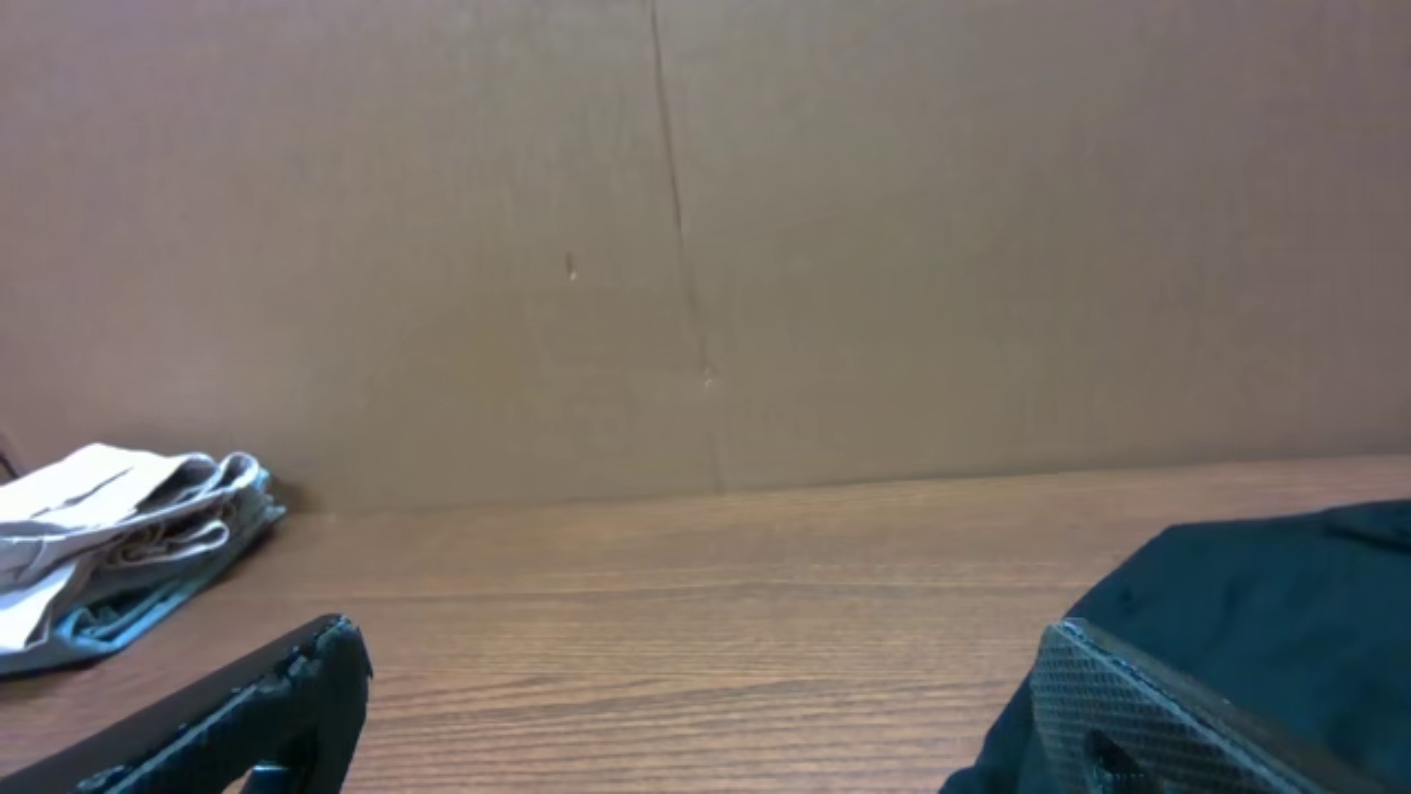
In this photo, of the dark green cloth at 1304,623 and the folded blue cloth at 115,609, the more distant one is the folded blue cloth.
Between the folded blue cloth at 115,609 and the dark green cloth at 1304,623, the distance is eighty centimetres.
